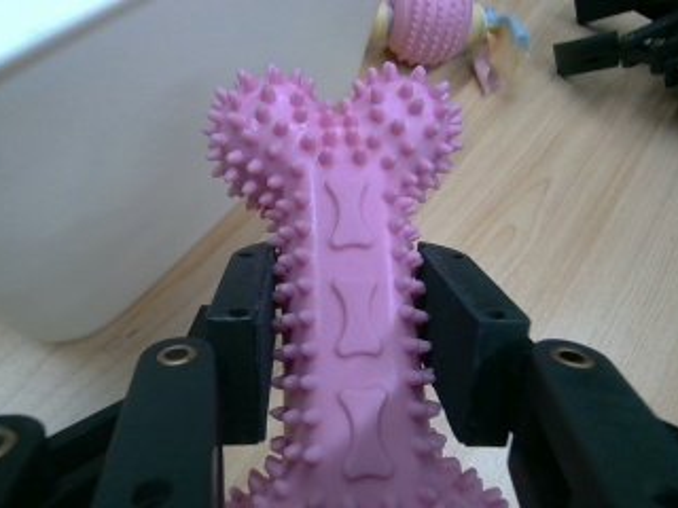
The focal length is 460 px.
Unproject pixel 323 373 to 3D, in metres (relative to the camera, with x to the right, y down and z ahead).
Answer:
(-0.003, 0.021, 0.082)

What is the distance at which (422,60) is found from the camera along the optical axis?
30.9 cm

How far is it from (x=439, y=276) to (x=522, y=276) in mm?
193

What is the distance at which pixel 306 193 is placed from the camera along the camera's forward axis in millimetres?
96

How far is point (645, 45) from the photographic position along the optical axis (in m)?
0.30

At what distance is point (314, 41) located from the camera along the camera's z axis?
0.19 m

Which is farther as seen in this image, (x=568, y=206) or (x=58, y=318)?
(x=568, y=206)

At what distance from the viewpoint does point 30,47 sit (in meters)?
0.08

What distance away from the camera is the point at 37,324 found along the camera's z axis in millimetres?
168

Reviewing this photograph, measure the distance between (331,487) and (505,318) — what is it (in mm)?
39

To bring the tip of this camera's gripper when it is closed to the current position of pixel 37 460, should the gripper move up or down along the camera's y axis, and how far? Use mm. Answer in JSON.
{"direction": "down", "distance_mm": 17}

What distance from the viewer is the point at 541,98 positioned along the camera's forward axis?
0.34 m

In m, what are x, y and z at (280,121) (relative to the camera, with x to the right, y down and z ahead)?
(-0.013, -0.029, 0.100)

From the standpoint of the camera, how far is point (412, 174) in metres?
0.11

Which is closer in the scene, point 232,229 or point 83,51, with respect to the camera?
point 83,51

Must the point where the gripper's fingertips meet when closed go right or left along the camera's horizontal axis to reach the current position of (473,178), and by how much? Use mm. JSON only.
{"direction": "right", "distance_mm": 82}

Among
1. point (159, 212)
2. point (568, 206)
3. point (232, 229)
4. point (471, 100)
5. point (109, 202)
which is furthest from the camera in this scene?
point (471, 100)

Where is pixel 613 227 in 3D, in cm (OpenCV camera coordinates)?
(16.6, -1.6, 29.3)

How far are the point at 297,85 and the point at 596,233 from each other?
0.24 metres

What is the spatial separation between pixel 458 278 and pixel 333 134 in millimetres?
43

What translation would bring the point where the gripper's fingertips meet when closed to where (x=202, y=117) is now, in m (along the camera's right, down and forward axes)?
(-0.046, -0.053, 0.036)

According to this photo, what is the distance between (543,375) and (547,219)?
0.793 ft

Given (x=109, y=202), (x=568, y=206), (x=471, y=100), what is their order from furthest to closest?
1. (x=471, y=100)
2. (x=568, y=206)
3. (x=109, y=202)

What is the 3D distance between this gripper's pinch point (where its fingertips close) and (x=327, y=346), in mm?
31

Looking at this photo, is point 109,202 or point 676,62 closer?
point 109,202

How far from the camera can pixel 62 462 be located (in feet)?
0.19

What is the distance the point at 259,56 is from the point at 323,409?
0.13 meters
